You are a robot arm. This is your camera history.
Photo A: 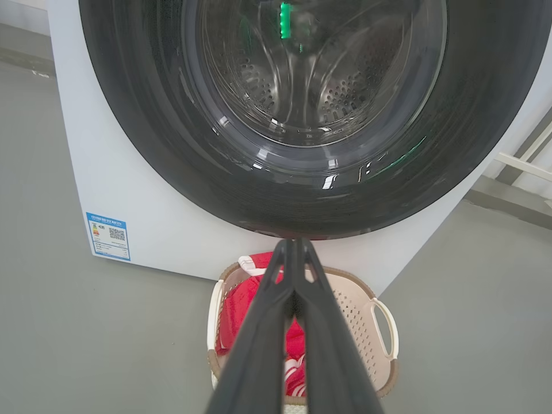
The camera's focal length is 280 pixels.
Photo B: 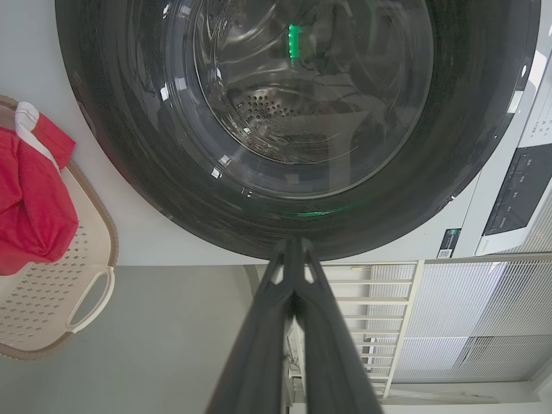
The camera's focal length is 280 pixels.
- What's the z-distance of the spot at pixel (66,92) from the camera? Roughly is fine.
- 427 millimetres
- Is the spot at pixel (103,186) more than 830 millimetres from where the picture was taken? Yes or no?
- no
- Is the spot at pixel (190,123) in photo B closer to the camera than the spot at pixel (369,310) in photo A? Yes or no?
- yes
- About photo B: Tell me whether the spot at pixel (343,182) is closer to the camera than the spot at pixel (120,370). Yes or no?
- yes
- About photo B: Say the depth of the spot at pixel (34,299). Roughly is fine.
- 447 millimetres
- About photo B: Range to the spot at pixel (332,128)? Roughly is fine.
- 429 millimetres
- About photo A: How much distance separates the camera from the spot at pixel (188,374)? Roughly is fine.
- 457 millimetres
